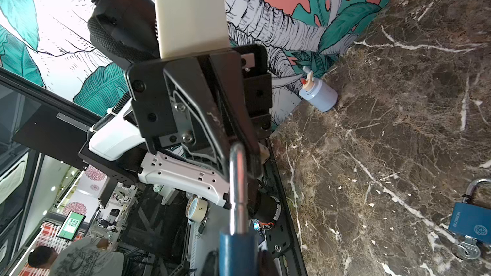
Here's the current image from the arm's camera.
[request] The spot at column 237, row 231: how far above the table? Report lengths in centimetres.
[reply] 32.6 centimetres.
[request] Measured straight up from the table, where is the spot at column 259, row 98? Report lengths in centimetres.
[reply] 29.9 centimetres.
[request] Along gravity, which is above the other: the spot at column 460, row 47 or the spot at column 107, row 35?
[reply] The spot at column 107, row 35.
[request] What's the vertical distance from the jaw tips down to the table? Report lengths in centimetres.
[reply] 30.9 centimetres.
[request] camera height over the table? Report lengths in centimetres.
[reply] 36.6 centimetres.
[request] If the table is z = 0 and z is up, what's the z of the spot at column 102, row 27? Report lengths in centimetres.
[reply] 43.0 centimetres.
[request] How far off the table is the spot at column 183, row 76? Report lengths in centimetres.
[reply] 35.9 centimetres.
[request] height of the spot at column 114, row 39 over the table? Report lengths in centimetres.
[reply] 41.8 centimetres.
